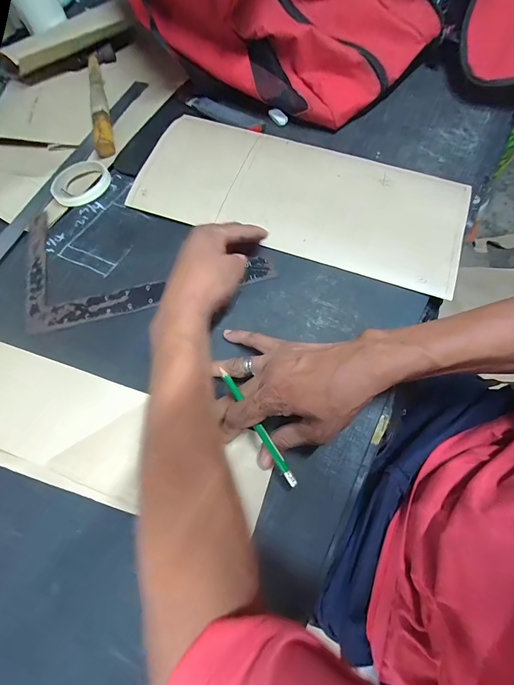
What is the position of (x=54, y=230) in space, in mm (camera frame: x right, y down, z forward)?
(-282, -156, 453)

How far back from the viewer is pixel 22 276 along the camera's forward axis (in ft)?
1.381

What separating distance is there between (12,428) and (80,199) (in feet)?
1.084

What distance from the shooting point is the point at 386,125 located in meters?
0.505

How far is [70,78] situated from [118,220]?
0.384 metres

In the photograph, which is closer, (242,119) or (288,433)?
(288,433)

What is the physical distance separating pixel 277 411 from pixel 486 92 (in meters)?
0.596

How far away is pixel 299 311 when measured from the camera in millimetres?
390

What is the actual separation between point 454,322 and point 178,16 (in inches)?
22.60

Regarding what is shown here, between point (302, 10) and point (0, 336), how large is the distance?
62.1 cm

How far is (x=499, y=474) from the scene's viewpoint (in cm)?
35.4

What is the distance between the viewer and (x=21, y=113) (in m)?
0.568

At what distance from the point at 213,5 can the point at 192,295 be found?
1.466ft

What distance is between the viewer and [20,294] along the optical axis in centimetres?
40.6

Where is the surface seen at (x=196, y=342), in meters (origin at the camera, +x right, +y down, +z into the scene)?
(-0.050, 0.000, 0.273)

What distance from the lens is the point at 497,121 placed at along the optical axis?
547 mm

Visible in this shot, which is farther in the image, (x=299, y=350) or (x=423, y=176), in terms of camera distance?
(x=423, y=176)

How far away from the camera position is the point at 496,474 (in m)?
0.356

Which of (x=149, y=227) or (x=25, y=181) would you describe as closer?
(x=149, y=227)

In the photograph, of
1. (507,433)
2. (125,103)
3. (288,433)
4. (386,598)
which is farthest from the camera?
(125,103)

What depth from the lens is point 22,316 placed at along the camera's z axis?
386mm

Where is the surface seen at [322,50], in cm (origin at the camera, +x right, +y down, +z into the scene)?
(9.4, -42.2, 47.1)

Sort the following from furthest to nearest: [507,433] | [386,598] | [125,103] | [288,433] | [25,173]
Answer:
[125,103] > [25,173] > [507,433] > [386,598] > [288,433]
